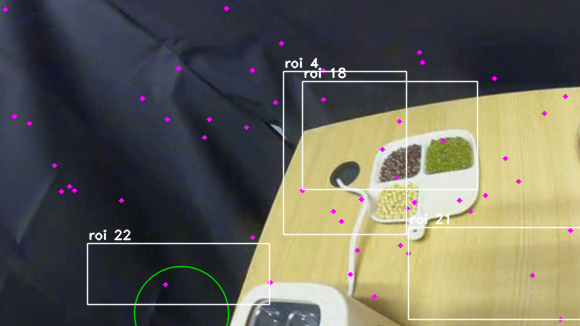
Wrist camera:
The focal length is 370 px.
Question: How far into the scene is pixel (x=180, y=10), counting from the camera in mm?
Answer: 793

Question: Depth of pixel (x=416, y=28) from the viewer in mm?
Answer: 604

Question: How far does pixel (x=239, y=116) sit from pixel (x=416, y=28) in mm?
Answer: 529

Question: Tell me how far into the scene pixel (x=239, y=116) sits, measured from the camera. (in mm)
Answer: 980

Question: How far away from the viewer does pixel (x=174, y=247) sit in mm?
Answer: 908

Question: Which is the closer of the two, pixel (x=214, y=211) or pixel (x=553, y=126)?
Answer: pixel (x=553, y=126)

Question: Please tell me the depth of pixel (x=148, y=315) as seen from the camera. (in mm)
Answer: 778

